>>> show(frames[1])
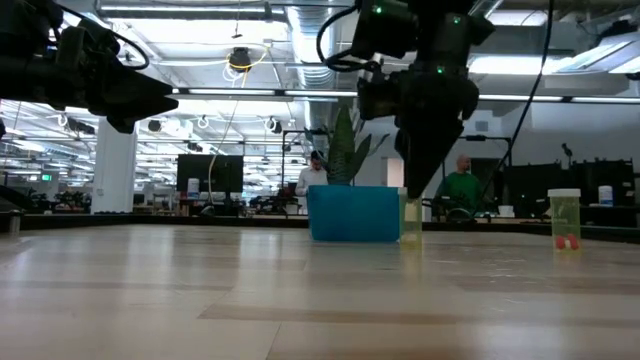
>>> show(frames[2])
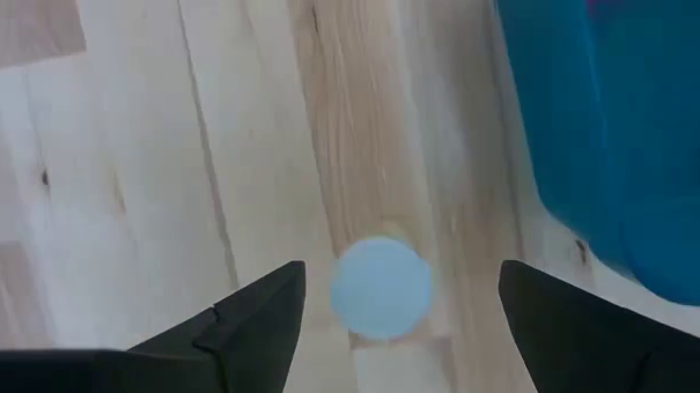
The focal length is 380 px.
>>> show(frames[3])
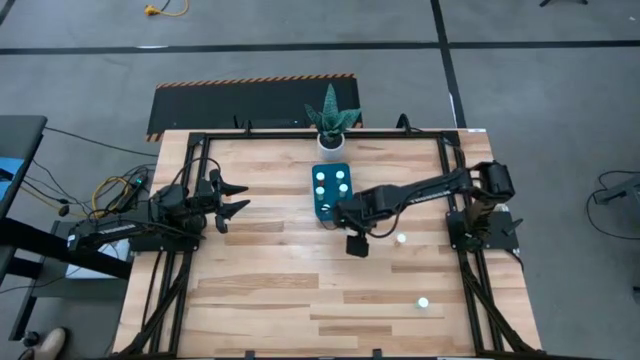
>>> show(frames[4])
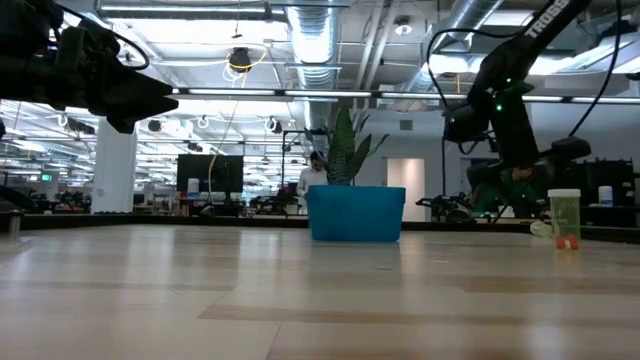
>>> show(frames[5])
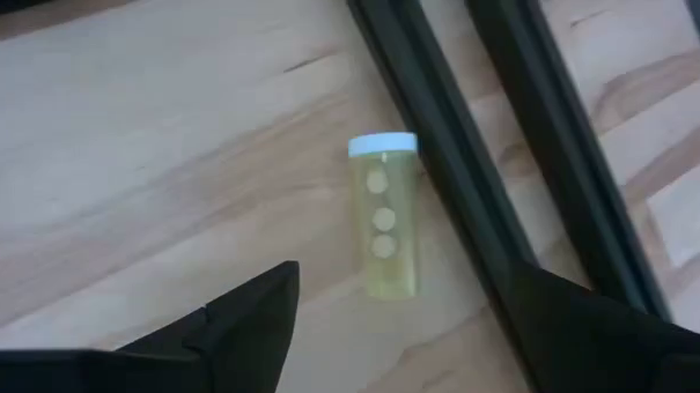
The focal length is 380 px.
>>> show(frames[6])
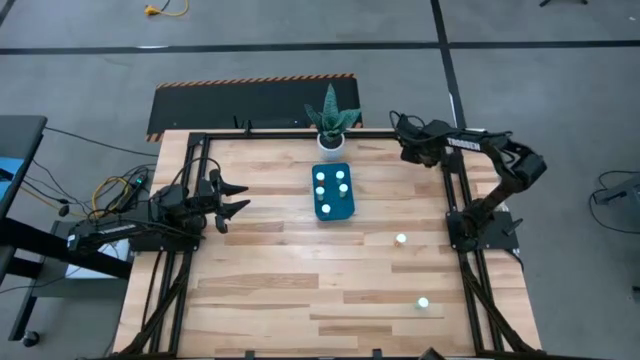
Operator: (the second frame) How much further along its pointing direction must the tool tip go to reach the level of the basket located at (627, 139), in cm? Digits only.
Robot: 5.2
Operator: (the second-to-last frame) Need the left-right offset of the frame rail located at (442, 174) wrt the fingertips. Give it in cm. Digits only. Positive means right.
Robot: +2.1
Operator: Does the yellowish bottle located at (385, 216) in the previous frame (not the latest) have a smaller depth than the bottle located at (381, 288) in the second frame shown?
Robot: No.
